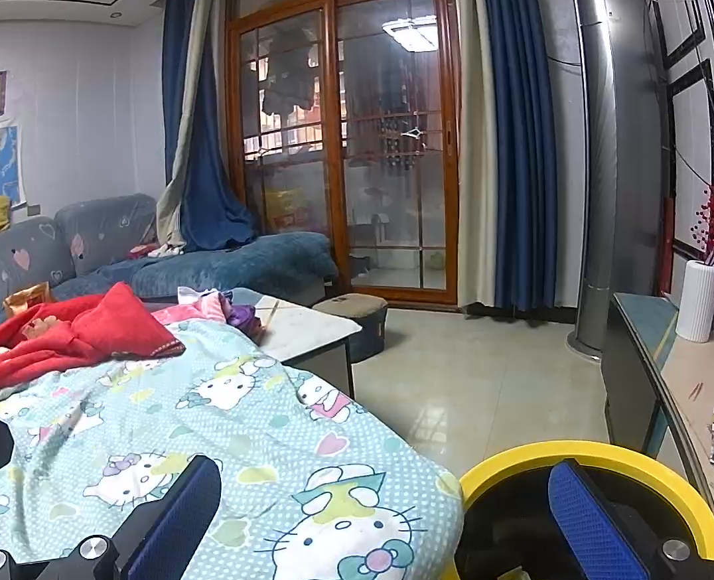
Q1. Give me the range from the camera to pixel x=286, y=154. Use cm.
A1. 279.9 centimeters.

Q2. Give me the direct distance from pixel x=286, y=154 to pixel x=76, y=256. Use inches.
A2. 65.8 inches.

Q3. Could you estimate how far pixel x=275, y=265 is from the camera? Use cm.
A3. 209.2 centimeters.

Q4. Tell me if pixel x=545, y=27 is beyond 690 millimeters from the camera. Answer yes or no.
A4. Yes.

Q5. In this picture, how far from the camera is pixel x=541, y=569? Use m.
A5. 0.382 meters.

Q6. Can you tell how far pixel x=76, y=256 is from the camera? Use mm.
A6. 2385 millimeters.

